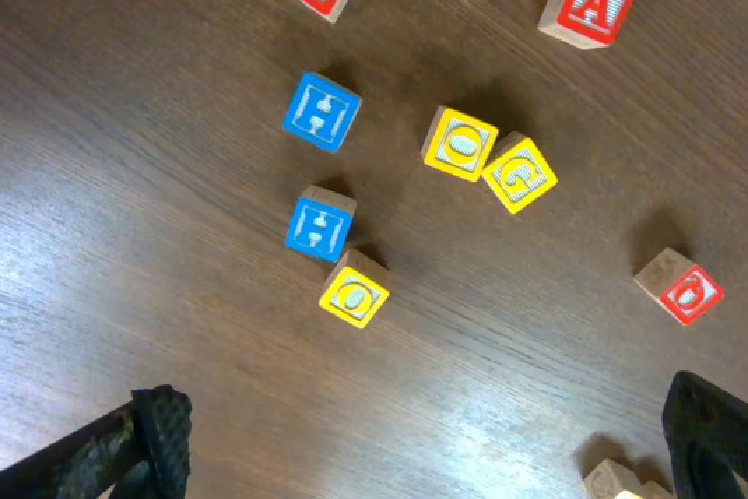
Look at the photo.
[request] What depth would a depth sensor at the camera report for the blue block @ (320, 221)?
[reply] Roughly 9.6 inches.
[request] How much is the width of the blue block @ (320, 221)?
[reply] I'd estimate 1.2 inches.
